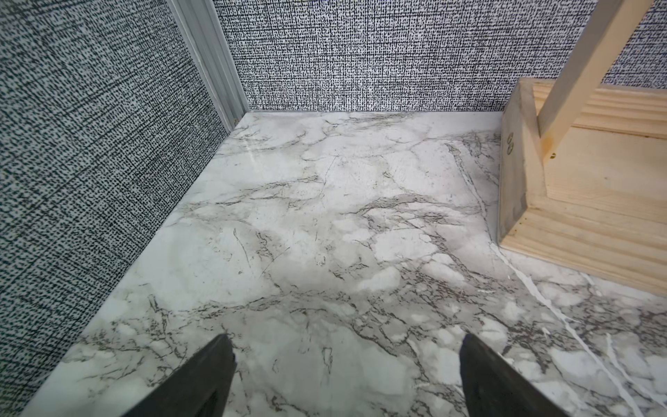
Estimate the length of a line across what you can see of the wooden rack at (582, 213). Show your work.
True size ≈ 19.1 cm
Edge pixels: (582, 33), (582, 270)
Apparent size = 270 − 33 = 237 px
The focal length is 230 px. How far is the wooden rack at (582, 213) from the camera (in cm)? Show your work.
Distance = focal length × true size / apparent size = 230 × 19.1 / 237 = 18.5 cm
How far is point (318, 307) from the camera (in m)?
0.189
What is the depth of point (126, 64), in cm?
28.0
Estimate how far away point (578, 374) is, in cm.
15.2
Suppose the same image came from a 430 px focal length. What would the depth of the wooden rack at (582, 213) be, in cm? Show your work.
Distance = focal length × true size / apparent size = 430 × 19.1 / 237 = 34.7 cm
